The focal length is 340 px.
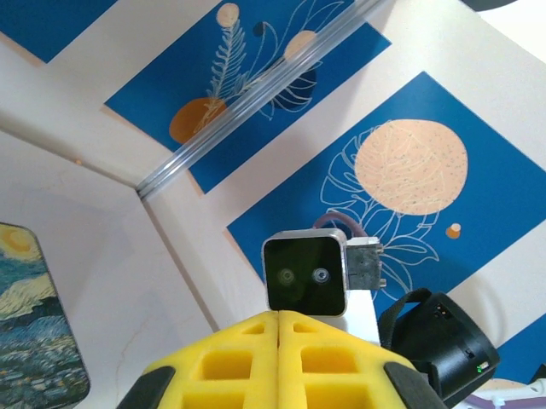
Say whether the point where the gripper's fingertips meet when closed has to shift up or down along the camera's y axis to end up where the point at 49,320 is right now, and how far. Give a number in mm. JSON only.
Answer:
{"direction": "down", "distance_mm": 64}

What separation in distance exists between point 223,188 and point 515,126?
2.238 ft

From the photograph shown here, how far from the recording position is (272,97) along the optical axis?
90.4cm

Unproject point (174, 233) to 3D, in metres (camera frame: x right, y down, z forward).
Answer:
(-0.255, 0.077, 0.864)

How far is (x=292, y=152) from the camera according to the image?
2.788ft

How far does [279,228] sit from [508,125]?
1.806ft

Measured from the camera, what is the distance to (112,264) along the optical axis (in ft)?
1.853

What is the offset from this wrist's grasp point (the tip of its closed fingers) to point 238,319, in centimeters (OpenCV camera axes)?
(-8.2, 23.1, 68.1)

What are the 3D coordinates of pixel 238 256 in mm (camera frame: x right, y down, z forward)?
(-85, 127, 818)

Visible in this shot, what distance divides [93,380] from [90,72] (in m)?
0.515

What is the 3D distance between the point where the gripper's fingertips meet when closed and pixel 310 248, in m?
0.076

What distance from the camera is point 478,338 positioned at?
205 mm

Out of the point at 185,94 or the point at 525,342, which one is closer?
the point at 525,342

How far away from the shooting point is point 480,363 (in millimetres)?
207

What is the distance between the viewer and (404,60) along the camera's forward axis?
32.32 inches

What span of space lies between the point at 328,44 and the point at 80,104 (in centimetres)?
61.7

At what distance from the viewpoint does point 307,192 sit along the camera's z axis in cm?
81.2

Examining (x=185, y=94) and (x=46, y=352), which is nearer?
(x=46, y=352)

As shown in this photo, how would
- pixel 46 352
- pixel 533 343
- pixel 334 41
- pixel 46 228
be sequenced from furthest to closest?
pixel 334 41 > pixel 533 343 > pixel 46 228 > pixel 46 352

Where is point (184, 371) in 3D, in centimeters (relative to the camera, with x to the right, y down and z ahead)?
(-1.6, 3.1, 6.2)

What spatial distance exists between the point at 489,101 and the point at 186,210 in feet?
2.519

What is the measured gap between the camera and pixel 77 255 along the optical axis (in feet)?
1.657

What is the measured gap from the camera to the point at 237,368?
72mm

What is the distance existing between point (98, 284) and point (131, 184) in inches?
17.57

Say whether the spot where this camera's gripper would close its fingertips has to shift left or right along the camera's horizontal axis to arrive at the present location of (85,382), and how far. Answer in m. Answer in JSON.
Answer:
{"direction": "left", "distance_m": 0.155}

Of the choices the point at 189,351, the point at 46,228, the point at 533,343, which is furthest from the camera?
the point at 533,343

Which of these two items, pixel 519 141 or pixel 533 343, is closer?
pixel 533 343
